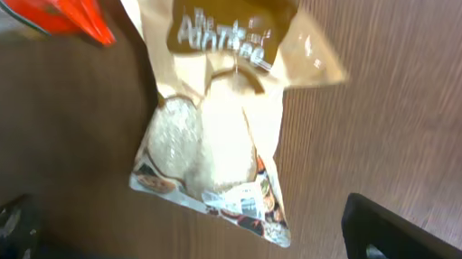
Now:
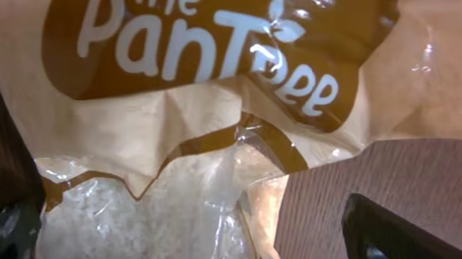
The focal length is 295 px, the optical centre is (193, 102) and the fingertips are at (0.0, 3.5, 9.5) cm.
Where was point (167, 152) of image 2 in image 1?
[207, 81]
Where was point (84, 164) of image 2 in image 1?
[175, 89]
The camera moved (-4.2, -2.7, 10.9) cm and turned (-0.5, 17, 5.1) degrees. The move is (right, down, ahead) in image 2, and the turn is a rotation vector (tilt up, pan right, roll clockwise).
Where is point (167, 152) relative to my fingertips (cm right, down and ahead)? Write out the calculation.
In image 1: (207, 81)
Lens distortion: small
Corrected for the turn = (207, 81) rotated by (0.5, -17, -5.1) degrees = (116, 80)
Parallax in y = 80 - 152 = -72 px
Pixels from centre = 80 - 102 = -22 px
Depth = (focal length * move down - pixels from centre * move ahead) / parallax = (295 * (-2.7) - (-22) * 10.9) / (-72) = (-796.5 - (-239.8)) / (-72) = -556.7 / (-72) = 7.7 cm
Right of the camera = (x - centre x) * depth / focal length = (167 - 193) * 7.7 / 295 = -0.7 cm
Down from the camera = (y - centre y) * depth / focal length = (152 - 102) * 7.7 / 295 = 1.3 cm
Offset = (right, down, depth) - fingertips = (-0.7, 1.3, 7.7) - (0.0, 3.5, 9.5) = (-0.7, -2.2, -1.8) cm
Between the fingers? no
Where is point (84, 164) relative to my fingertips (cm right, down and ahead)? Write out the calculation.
In image 1: (175, 89)
Lens distortion: small
Corrected for the turn = (175, 89) rotated by (0.5, -17, -5.1) degrees = (82, 91)
Parallax in y = 91 - 164 = -73 px
Pixels from centre = 91 - 102 = -11 px
Depth = (focal length * move down - pixels from centre * move ahead) / parallax = (295 * (-2.7) - (-11) * 10.9) / (-73) = (-796.5 - (-119.9)) / (-73) = -676.6 / (-73) = 9.3 cm
Right of the camera = (x - centre x) * depth / focal length = (84 - 193) * 9.3 / 295 = -3.4 cm
Down from the camera = (y - centre y) * depth / focal length = (164 - 102) * 9.3 / 295 = 2.0 cm
Offset = (right, down, depth) - fingertips = (-3.4, 2.0, 9.3) - (0.0, 3.5, 9.5) = (-3.4, -1.5, -0.2) cm
Between the fingers? maybe
